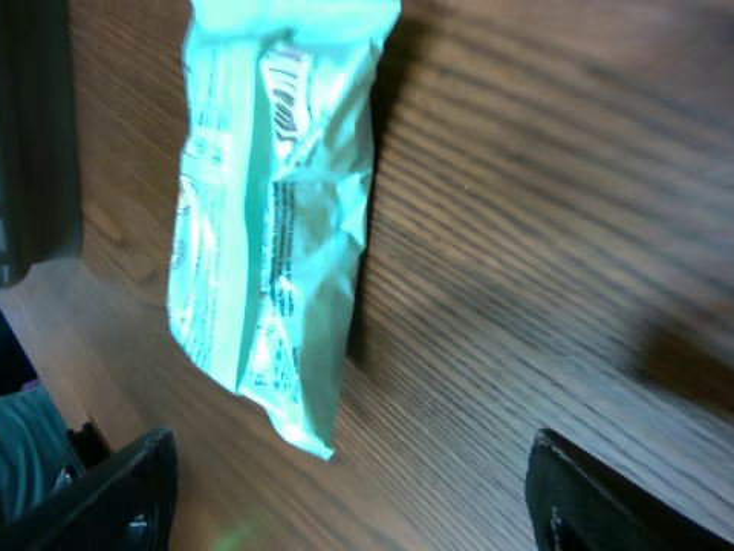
Along the viewing direction, how far away is the spot at 684,274? Answer: Around 3.9 inches
Which lies at the greater depth: the spot at 431,435 or the spot at 152,346? Answer: The spot at 152,346
Tell me how far it is between the spot at 684,274 and the spot at 133,158. Answer: Around 9.5 inches
Which sits closer to the camera, the spot at 129,421 or the spot at 520,58, in this frame? Answer: The spot at 520,58
Could you estimate how far the spot at 104,57 is from the camera? Answer: Around 9.7 inches
